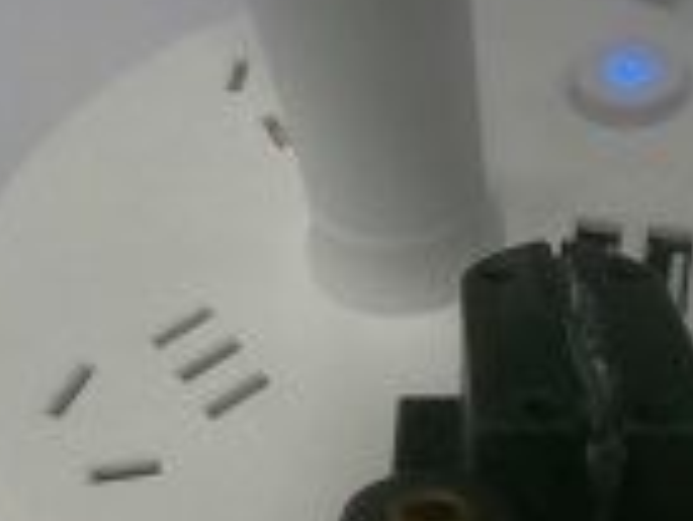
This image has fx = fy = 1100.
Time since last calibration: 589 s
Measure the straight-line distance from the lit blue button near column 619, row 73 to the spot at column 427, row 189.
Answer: Roughly 0.044m
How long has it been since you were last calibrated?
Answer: It has been 589 seconds since my last calibration.
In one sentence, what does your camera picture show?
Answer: It shows a close, blurry view of a white slotted base with an upright column and a blue-lit button, with black gripper jaws in the foreground.
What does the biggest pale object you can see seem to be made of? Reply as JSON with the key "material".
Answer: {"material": "plastic"}
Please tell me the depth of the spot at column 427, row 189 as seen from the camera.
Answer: Roughly 0.117m
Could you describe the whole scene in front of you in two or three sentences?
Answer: A thick white column rises from a rounded white base that has several narrow slots cut into it. A round button glowing blue sits at the upper right. Dark gripper jaws fill the lower right corner, and the view is rather blurry.
